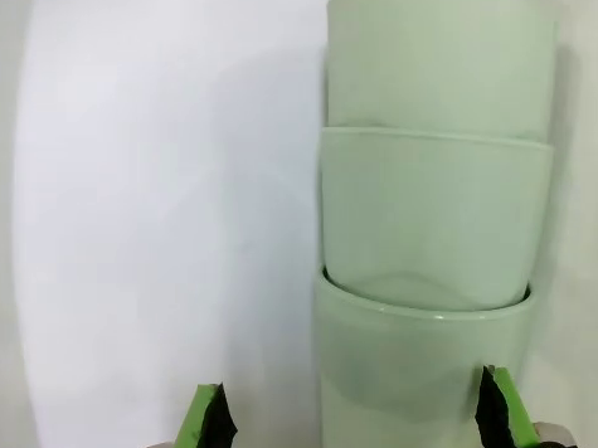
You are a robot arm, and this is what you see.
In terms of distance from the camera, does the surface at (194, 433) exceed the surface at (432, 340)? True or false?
false

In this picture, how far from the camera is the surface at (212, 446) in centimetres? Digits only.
11.2

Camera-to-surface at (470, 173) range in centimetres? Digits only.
12.7

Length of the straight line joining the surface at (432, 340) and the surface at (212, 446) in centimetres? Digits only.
7.5

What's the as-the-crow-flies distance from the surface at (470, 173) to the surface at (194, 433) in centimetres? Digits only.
10.6

